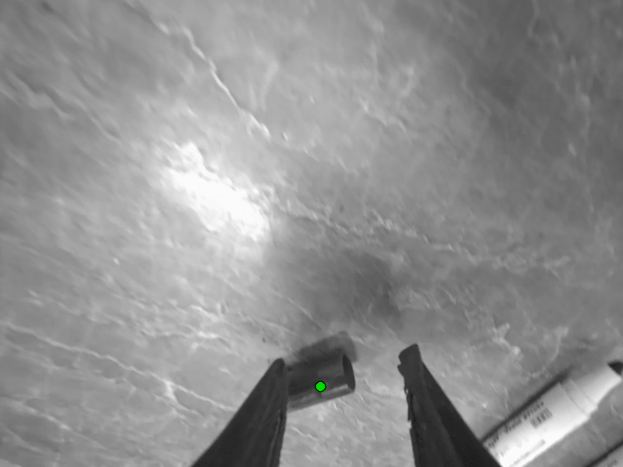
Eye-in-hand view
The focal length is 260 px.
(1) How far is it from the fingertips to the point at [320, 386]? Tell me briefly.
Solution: Around 1.2cm to the point at [320, 386].
